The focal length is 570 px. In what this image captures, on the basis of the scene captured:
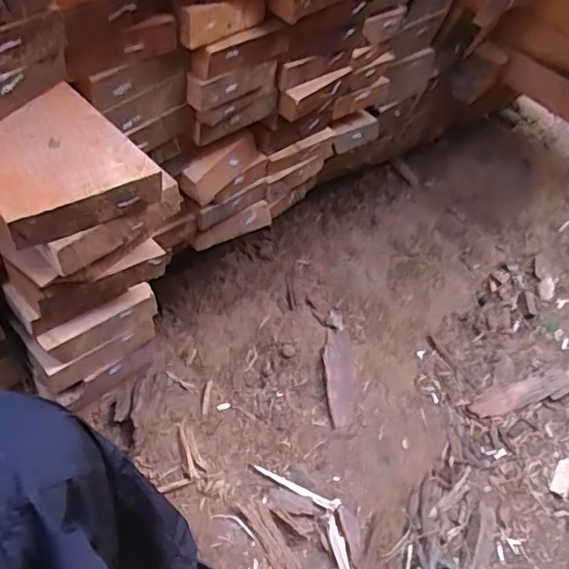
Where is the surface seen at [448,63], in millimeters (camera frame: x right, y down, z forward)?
(280, -371, 1105)

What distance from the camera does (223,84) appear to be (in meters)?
0.625

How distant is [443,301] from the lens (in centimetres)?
119.0

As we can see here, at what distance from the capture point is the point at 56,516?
0.948 ft

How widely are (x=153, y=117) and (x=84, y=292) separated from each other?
216 millimetres

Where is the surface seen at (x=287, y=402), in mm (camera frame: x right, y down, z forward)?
(2, 200, 913)

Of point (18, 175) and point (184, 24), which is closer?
point (18, 175)

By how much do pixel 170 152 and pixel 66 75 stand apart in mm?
171

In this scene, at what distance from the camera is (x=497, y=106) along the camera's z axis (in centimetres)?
143.0

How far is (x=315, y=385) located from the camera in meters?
0.948

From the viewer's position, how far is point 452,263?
4.111 ft

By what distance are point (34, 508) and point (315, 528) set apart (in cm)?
56.5

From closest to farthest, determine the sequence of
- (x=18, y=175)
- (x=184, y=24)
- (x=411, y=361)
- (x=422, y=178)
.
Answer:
(x=18, y=175)
(x=184, y=24)
(x=411, y=361)
(x=422, y=178)

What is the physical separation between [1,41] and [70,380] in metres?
0.287

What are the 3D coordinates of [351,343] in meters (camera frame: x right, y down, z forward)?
(0.116, 0.116, 1.035)

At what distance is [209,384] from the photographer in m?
0.888

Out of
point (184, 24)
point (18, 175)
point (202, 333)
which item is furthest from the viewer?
point (202, 333)

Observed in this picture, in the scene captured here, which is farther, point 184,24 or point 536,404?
point 536,404

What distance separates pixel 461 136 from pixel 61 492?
1275 mm

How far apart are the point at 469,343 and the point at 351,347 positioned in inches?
10.57

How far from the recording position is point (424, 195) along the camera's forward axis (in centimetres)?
128.4

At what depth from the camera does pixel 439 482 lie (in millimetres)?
937

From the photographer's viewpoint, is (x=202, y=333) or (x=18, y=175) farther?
(x=202, y=333)
